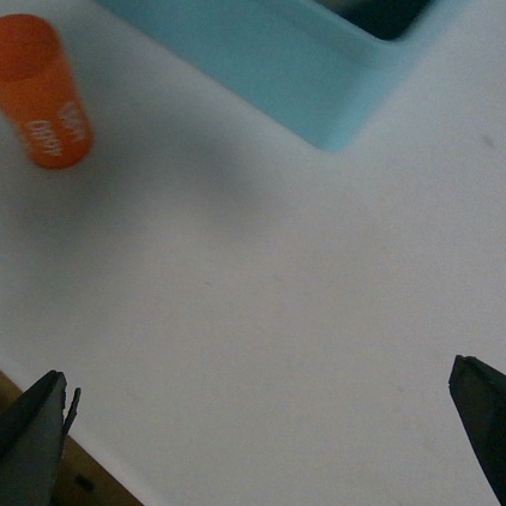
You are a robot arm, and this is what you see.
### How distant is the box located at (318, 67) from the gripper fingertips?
18.8 cm

